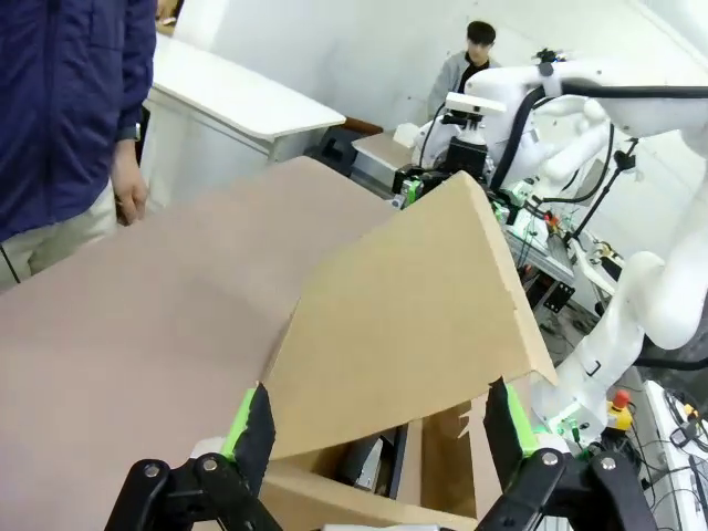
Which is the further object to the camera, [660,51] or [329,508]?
[660,51]

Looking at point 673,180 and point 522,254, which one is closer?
point 522,254

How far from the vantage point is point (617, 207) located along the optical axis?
2.740 m

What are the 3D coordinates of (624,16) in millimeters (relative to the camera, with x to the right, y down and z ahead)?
(2074, -1965, 2105)

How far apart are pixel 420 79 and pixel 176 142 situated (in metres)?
1.996

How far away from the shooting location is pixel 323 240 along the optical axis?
63.9cm

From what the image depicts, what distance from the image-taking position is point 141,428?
0.933 ft

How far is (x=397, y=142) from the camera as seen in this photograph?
2.000 meters

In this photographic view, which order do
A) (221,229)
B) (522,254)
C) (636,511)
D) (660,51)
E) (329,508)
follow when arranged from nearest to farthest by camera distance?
1. (636,511)
2. (329,508)
3. (221,229)
4. (522,254)
5. (660,51)

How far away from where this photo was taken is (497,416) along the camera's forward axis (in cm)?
12.2

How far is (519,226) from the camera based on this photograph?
65.39 inches

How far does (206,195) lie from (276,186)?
0.503ft

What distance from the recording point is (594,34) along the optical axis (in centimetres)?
228.8

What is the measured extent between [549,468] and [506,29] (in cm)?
325.2

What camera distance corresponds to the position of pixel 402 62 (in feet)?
9.270

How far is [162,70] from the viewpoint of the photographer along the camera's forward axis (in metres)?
1.009

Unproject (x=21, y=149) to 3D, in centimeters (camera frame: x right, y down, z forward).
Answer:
(-37.1, -13.5, 31.9)

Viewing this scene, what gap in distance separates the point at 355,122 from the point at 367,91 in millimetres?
408

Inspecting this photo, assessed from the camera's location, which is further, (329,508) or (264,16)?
(264,16)

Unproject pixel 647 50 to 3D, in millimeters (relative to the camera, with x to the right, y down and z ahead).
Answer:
(2287, -1727, 2163)

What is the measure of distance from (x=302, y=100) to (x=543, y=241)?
1.187 metres

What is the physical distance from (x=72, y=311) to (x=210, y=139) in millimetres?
1496

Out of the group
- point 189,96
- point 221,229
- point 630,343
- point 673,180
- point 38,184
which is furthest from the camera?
point 673,180
